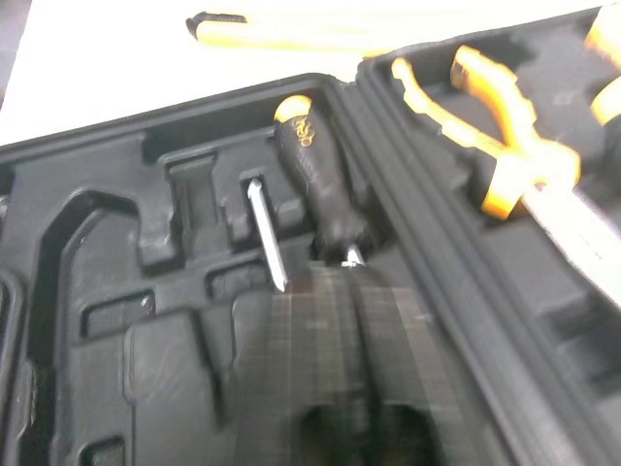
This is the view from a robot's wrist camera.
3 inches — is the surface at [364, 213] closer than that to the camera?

no

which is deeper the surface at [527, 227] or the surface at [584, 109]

the surface at [584, 109]

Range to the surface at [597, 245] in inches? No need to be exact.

5 inches

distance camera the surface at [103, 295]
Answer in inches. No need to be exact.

6 inches

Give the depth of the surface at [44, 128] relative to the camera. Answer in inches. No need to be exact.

9 inches

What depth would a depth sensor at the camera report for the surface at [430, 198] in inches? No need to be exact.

6 inches

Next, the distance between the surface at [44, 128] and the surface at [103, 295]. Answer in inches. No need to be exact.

6 inches

